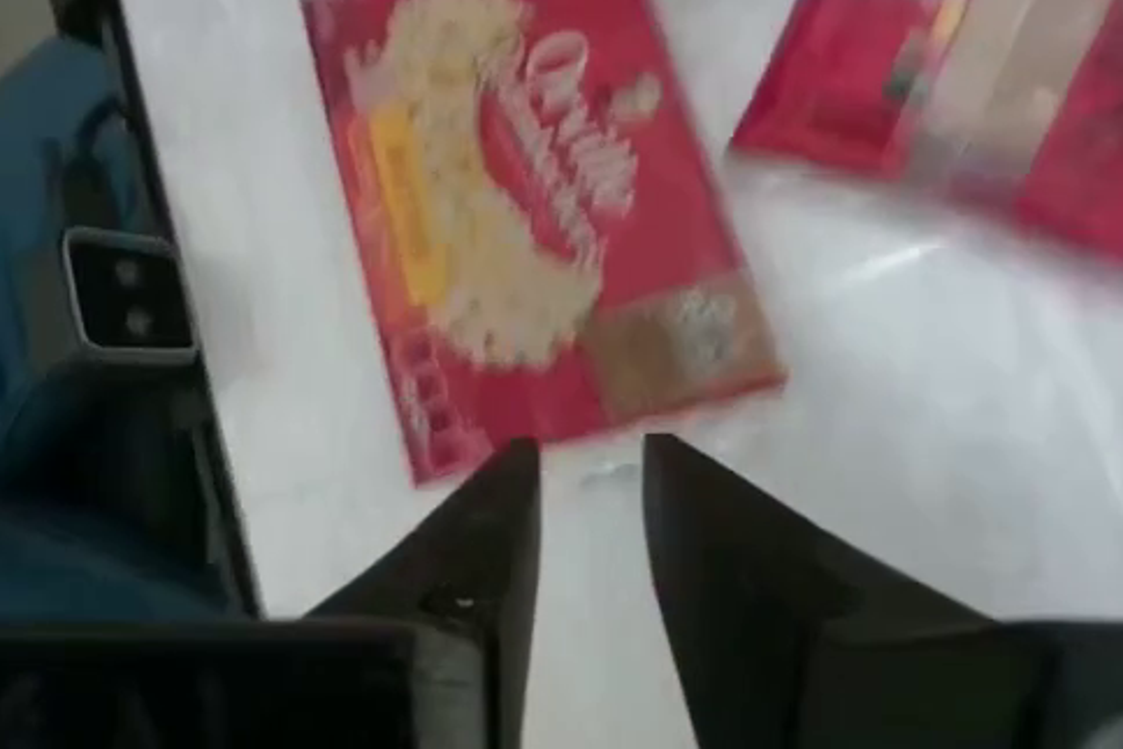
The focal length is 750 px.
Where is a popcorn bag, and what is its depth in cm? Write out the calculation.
Location: (564, 304)
Edges: (353, 220), (691, 126)
Size in pixels = √((691 - 353)² + (220 - 126)²) = 351 px
Actual size ≈ 10.0 cm
Distance from the camera = focal length · actual size / size in pixels = 750 · 10.0 / 351 = 21.4 cm
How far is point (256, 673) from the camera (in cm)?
3.5
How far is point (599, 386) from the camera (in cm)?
19.2
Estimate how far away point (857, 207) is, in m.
0.185
